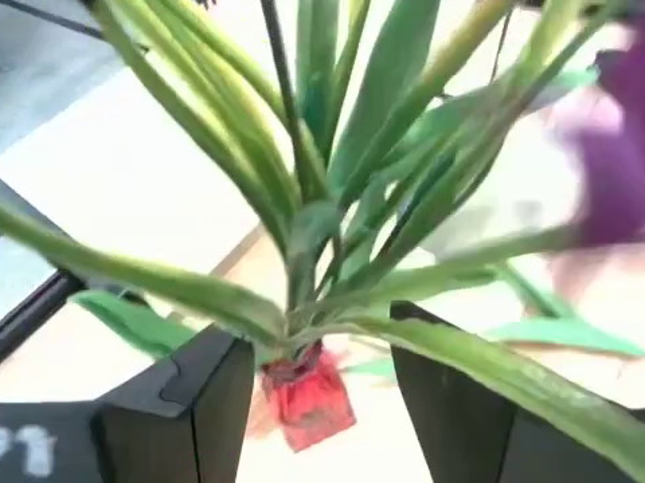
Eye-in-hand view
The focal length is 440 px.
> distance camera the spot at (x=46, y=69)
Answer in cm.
The camera is 224.8 cm from the spot at (x=46, y=69).
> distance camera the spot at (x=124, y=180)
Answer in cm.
The camera is 24.8 cm from the spot at (x=124, y=180).
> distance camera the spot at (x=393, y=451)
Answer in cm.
The camera is 28.5 cm from the spot at (x=393, y=451).
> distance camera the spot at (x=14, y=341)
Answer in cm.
The camera is 34.9 cm from the spot at (x=14, y=341).
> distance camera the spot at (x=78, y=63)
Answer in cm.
The camera is 223.0 cm from the spot at (x=78, y=63).
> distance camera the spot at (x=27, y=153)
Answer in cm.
The camera is 27.6 cm from the spot at (x=27, y=153).
